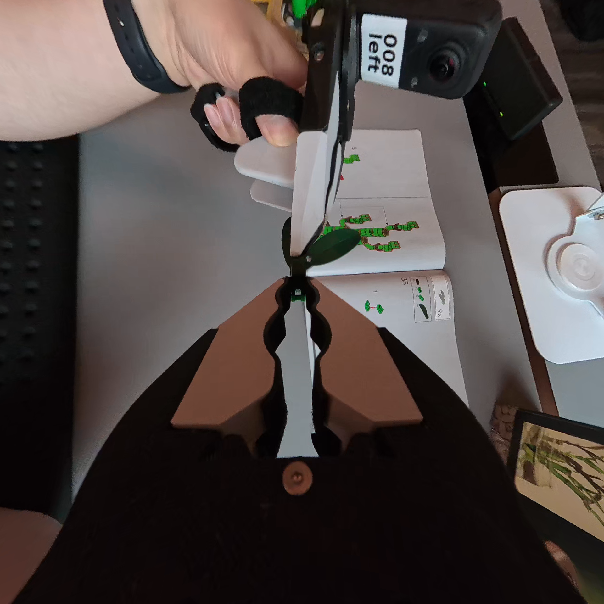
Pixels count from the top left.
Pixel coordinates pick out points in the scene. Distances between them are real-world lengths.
How far from point x=498, y=316 is point x=237, y=35?
0.364 metres.
What's the range from the camera to point x=61, y=122?
0.233 metres.
Estimate how far point x=465, y=178 lies from point x=61, y=122 in the physical scene.
0.452 metres.
What distance is point x=160, y=362 from the camera at?
0.262 metres.
Check whether the distance from the camera to point x=237, y=35 exceeds 0.4 metres.
No.
How far away from the viewer does point x=1, y=189 sit?
0.254 metres.
